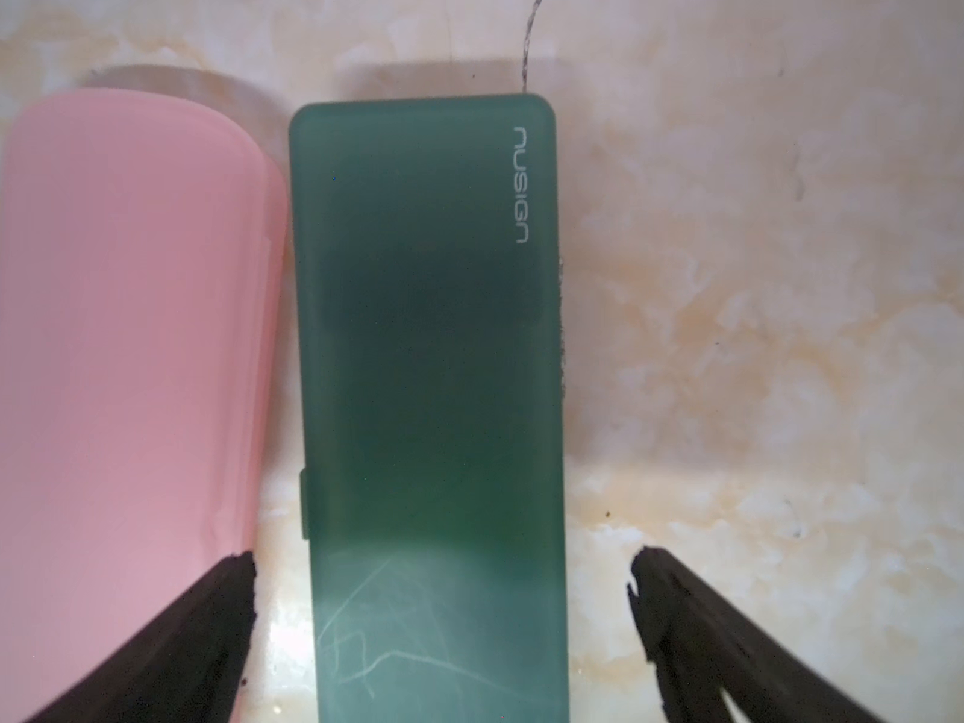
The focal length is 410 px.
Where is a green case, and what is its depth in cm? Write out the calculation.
Pixel: (422, 182)
Endpoints: (303, 415), (560, 408)
Size in the image = √((560 - 303)² + (415 - 408)²) = 257 px
Real size ≈ 7.0 cm
Distance = focal length × real size / size in the image = 410 × 7.0 / 257 = 11.2 cm
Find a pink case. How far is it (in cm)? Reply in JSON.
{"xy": [144, 197], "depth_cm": 11.6}
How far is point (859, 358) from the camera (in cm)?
13.3
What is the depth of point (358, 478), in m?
0.111
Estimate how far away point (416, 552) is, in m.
0.112
